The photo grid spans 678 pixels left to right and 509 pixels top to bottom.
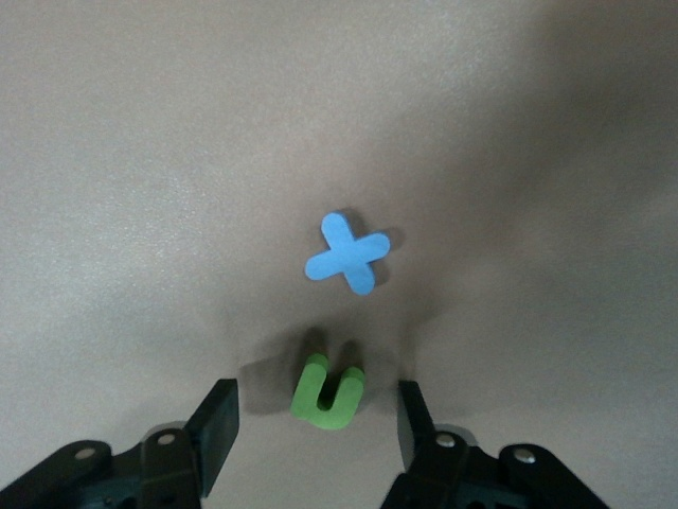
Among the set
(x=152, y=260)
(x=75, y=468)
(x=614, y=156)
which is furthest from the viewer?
(x=152, y=260)

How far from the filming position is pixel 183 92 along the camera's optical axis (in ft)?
0.459

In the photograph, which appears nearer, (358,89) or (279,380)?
(358,89)

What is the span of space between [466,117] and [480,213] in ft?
0.106

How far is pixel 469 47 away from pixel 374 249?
0.071 metres

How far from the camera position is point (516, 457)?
0.340 ft

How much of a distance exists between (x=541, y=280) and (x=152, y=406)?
0.157 metres

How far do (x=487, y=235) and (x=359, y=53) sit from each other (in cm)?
7.4

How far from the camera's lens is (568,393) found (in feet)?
0.490

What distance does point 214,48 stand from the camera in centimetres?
13.6

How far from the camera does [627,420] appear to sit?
0.149 m

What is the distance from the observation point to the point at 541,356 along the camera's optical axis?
0.148 m

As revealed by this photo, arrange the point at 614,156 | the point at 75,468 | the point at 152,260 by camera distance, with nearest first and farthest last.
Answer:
1. the point at 75,468
2. the point at 614,156
3. the point at 152,260

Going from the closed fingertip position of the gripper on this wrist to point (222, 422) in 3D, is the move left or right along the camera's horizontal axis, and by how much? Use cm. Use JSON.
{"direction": "left", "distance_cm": 3.0}

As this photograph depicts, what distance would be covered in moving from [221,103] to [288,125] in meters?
0.024

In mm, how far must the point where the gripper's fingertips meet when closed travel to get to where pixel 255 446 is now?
28

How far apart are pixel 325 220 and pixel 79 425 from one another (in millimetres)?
136

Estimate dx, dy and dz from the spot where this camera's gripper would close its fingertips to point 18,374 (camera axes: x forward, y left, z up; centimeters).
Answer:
(0.3, 12.2, 1.5)

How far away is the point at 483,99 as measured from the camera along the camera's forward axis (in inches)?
5.22

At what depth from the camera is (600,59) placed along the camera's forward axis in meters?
0.127

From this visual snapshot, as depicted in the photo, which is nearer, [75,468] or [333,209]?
[75,468]

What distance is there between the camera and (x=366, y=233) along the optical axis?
14.5 centimetres

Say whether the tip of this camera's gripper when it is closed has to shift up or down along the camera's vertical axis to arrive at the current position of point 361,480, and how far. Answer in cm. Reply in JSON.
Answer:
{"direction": "down", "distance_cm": 2.7}

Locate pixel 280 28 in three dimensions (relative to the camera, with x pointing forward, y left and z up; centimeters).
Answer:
(13.3, 2.0, 7.5)

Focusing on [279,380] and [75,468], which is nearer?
[75,468]

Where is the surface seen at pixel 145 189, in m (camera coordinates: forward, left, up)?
(0.148, 0.071, 0.025)

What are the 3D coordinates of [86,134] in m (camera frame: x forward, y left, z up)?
(0.145, 0.091, 0.045)
